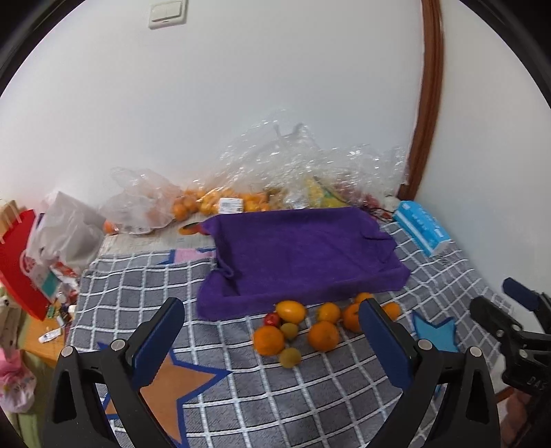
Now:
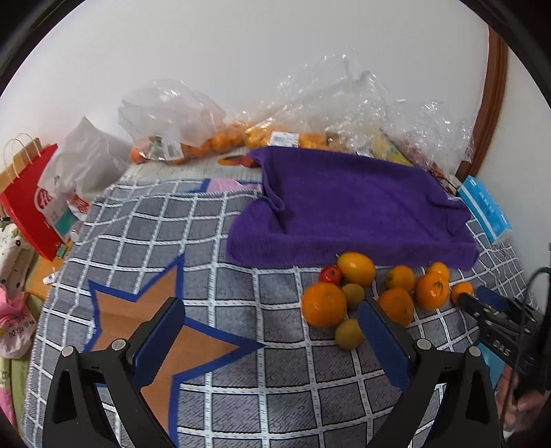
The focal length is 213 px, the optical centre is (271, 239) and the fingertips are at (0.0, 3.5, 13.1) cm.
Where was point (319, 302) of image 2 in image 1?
[265, 339]
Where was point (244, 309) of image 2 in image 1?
[215, 350]
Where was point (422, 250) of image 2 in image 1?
[347, 286]
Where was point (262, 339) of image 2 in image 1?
[230, 368]
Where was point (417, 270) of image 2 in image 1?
[344, 302]
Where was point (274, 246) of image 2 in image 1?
[229, 305]
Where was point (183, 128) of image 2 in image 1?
[148, 210]
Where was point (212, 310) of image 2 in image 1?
[194, 353]
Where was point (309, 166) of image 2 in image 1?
[252, 228]
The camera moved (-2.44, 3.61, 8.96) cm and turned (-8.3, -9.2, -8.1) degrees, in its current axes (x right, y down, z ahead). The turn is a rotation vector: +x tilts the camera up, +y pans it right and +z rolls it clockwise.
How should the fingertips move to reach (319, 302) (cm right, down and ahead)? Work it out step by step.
Match in image 1: (265, 339)
Lens distortion: too large to triangulate
Estimated depth ≈ 16.6 cm
Right of the camera ≈ 3.9 cm
Down from the camera ≈ 5.2 cm
From the fingertips = (right, down, depth) − fingertips = (3.9, 5.2, 16.6) − (0.0, 3.5, 13.1) = (3.9, 1.7, 3.5) cm
Between the fingers? no
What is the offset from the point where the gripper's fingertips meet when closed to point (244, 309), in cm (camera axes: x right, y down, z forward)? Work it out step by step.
Match in image 1: (215, 350)
Lens distortion: too large to triangulate
Estimated depth ≈ 17.8 cm
Right of the camera ≈ -2.3 cm
Down from the camera ≈ 6.1 cm
From the fingertips = (right, down, depth) − fingertips = (-2.3, 6.1, 17.8) − (0.0, 3.5, 13.1) = (-2.3, 2.6, 4.7) cm
Between the fingers? no
